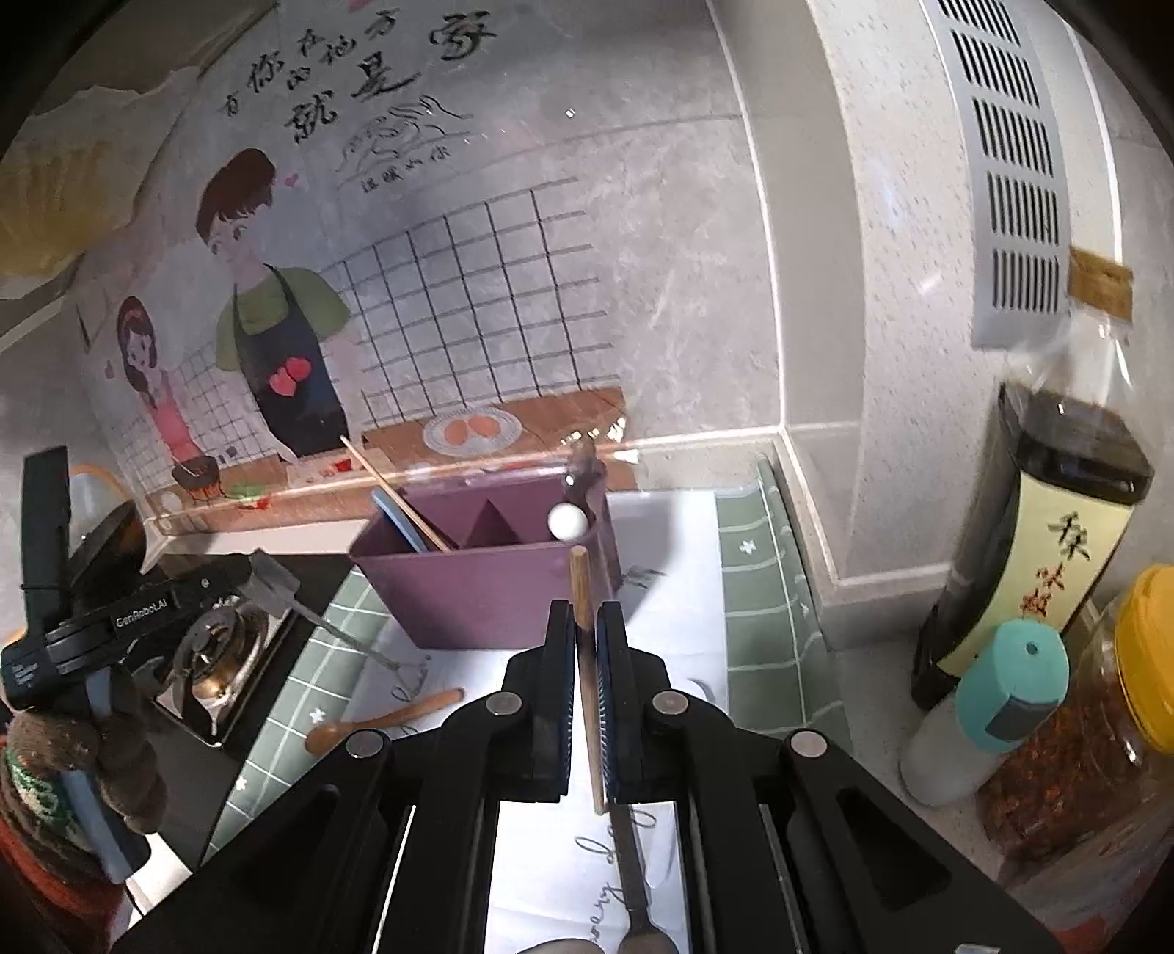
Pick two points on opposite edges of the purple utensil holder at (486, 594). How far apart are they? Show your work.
Actual size: about 13.2 cm
Edges: (472, 477), (496, 648)
Size in the image = sqrt((496 - 472)^2 + (648 - 477)^2) = 173 px
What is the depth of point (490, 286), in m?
0.365
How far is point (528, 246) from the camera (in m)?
0.339
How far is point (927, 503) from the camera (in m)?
0.202
